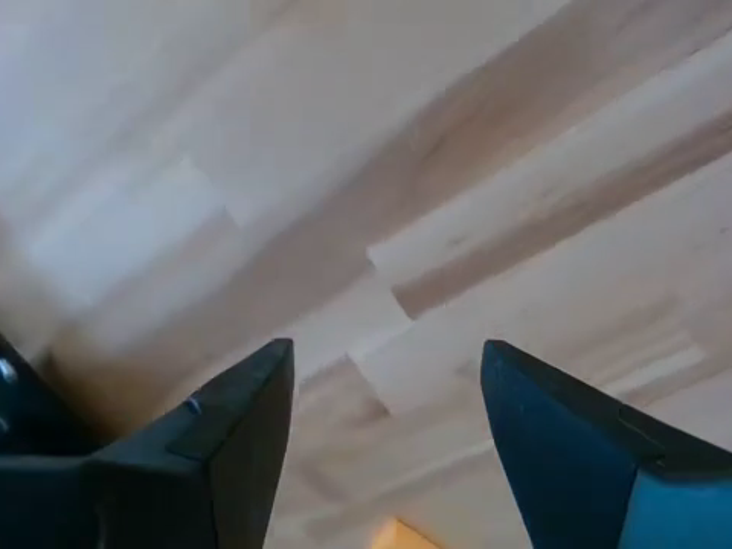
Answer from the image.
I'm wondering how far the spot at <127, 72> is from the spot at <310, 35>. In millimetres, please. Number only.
88
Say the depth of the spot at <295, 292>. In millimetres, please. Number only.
251
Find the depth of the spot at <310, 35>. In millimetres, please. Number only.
210
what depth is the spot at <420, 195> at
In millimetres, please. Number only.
227
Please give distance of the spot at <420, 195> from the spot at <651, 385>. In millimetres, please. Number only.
147
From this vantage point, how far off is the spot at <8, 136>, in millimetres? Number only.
242
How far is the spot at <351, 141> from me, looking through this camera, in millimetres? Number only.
222
